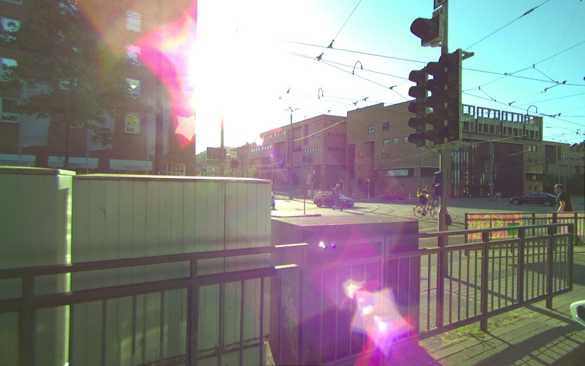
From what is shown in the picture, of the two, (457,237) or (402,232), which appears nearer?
(457,237)

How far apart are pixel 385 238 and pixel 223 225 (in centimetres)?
641

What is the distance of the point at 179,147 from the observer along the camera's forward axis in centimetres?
2699

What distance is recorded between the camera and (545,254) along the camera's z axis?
22.5ft

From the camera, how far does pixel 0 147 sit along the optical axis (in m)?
21.2

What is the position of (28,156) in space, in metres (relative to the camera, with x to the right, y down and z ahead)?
(-19.30, -2.03, 21.76)

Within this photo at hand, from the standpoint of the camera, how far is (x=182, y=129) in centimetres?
2715

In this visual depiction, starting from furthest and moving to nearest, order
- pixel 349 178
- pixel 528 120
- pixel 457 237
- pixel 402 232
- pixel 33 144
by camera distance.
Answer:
pixel 528 120, pixel 349 178, pixel 33 144, pixel 402 232, pixel 457 237

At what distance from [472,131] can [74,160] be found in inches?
2939

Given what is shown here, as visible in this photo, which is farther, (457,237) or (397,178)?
(397,178)

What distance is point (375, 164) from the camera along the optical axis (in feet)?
231

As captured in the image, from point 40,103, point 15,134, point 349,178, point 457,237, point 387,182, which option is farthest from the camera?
point 349,178

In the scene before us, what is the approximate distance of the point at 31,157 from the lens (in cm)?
2179

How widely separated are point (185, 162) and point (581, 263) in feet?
87.1

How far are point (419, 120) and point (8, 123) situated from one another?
91.9 feet

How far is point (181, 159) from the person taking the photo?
88.9 ft

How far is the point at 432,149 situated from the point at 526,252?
13.6 ft

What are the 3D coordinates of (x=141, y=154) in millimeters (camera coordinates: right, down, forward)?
(-13034, -2509, 25579)

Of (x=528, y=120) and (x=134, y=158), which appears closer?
(x=134, y=158)

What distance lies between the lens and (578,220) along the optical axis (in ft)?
27.0

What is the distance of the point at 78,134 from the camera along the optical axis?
2336 centimetres

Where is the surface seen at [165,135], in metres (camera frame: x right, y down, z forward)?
(-9.47, -3.49, 21.99)

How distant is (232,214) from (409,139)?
534 inches
